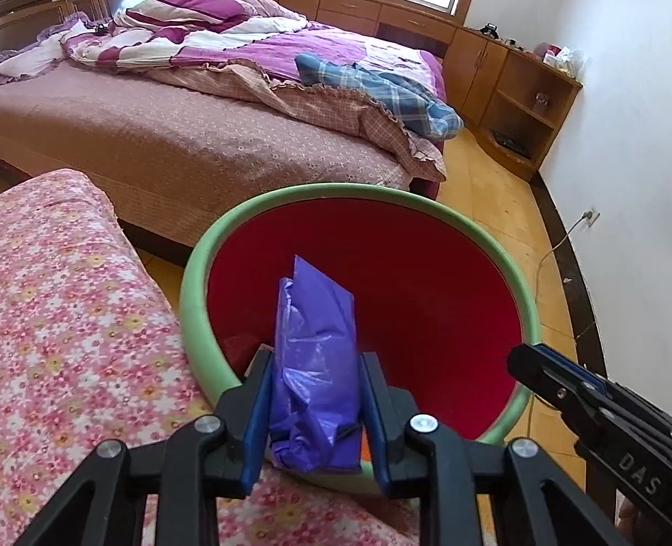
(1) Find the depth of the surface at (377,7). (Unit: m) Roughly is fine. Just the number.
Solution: 2.09
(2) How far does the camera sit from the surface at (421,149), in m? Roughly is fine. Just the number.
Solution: 0.59
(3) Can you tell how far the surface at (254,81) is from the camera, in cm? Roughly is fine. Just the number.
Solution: 62
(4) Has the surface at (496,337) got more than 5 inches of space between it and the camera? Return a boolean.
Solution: True
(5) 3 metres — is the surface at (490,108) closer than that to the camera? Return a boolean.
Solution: True
